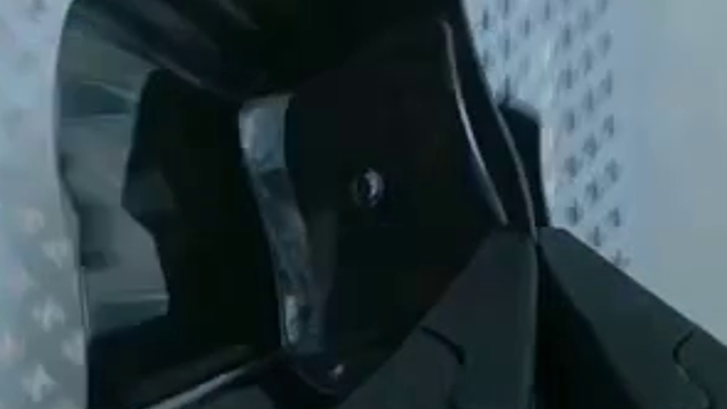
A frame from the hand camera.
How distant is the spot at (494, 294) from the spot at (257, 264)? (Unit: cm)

Approximately 10.2 centimetres.

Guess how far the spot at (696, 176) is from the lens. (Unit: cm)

Looks like 158.5 centimetres.

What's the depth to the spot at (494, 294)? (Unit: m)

That's 0.084 metres.

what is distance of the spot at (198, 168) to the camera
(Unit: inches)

I'd say 7.2 inches.

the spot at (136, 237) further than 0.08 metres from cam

yes

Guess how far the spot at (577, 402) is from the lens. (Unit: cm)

That's 8.1 centimetres.

